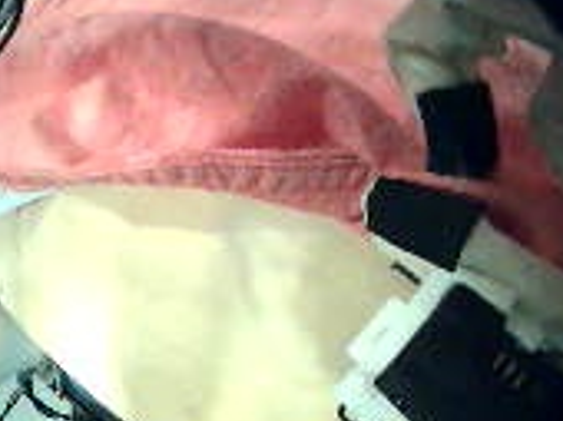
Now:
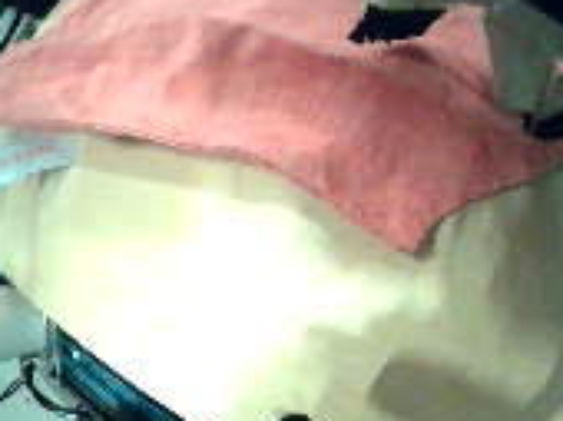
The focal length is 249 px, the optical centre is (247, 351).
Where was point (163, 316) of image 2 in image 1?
[193, 405]
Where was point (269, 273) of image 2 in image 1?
[319, 404]
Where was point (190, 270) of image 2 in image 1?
[227, 376]
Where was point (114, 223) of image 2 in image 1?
[123, 292]
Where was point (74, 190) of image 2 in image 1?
[64, 228]
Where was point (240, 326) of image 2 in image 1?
out of view
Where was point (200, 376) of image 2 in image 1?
out of view
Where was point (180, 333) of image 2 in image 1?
out of view
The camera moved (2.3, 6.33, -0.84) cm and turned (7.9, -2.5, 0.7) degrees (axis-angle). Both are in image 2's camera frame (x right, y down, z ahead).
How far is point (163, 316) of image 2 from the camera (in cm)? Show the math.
Match in image 1: (193, 405)
Lens distortion: small
Corrected for the turn = (193, 405) rotated by (-7.9, 2.5, -0.7) degrees = (203, 442)
Shift in y = 442 - 316 = 126 px
Pixels from centre = 442 - 351 = 91 px
Depth = (focal length × move down - pixels from centre × move ahead) / shift = (249 × 6.33 - 91 × (-0.84)) / 126 = (1576.17 - (-76.44)) / 126 = 1652.61 / 126 = 13.1 cm
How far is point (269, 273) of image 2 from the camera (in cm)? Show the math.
Match in image 1: (319, 404)
Lens distortion: small
Corrected for the turn = (319, 404) rotated by (-7.9, 2.5, -0.7) degrees = (335, 441)
Shift in y = 441 - 273 = 168 px
Pixels from centre = 441 - 351 = 90 px
Depth = (focal length × move down - pixels from centre × move ahead) / shift = (249 × 6.33 - 90 × (-0.84)) / 168 = (1576.17 - (-75.6)) / 168 = 1651.77 / 168 = 9.8 cm
